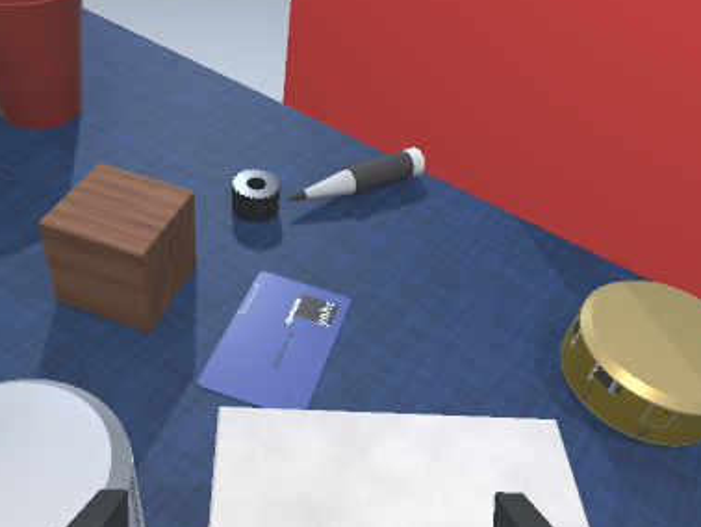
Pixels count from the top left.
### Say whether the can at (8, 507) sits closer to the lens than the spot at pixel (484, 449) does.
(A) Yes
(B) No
(A) Yes

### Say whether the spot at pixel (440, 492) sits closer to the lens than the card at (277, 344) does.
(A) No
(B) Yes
(B) Yes

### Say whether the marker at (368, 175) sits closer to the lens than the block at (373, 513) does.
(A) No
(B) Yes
(A) No

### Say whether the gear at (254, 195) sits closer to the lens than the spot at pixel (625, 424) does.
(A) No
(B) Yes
(A) No

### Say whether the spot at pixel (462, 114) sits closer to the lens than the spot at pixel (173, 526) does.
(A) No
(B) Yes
(A) No

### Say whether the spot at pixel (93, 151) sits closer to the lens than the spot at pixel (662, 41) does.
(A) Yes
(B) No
(A) Yes

